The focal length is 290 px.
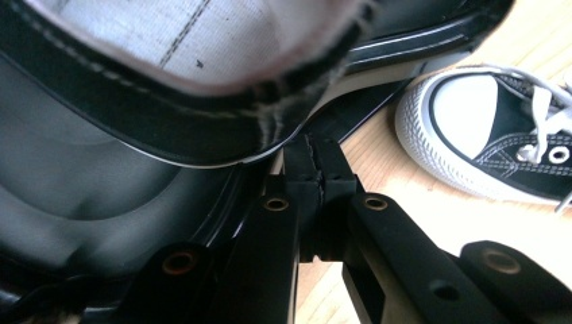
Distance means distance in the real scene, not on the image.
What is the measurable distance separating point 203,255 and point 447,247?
8.13 inches

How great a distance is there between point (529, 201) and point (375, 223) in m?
0.192

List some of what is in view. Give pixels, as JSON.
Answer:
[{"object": "black sneaker", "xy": [204, 81]}]

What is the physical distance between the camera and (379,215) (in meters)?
0.073

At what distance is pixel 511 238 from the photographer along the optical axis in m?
0.212

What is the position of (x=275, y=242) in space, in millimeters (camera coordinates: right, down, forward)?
(-2, 18, 65)

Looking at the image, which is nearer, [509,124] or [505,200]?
[509,124]

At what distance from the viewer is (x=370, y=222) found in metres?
0.071

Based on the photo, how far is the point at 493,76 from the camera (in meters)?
0.195

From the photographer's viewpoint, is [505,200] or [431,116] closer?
[431,116]

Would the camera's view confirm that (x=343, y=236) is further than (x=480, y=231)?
No

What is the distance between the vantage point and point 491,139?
0.605 ft

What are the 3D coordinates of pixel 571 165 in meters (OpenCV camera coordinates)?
(0.171, 0.002, 0.173)

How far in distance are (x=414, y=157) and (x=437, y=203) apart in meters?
0.041

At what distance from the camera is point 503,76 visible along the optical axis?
0.195 m

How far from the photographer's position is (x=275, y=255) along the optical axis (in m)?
0.061

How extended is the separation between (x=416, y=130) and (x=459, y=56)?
6.1 cm

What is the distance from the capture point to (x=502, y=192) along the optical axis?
0.193 metres
